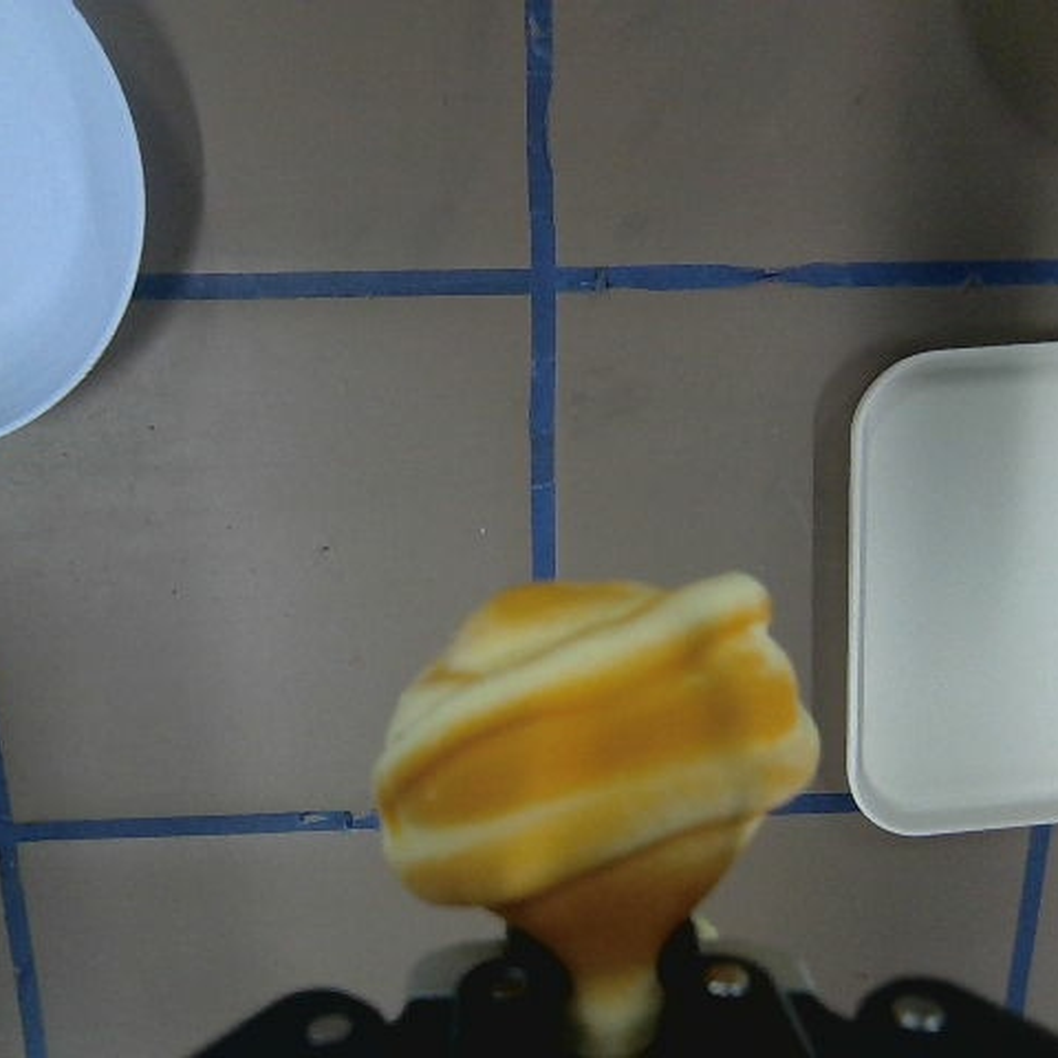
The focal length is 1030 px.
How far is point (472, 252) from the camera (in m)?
0.408
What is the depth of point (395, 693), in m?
0.455
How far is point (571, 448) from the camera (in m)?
0.430
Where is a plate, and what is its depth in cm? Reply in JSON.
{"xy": [1032, 479], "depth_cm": 44.0}
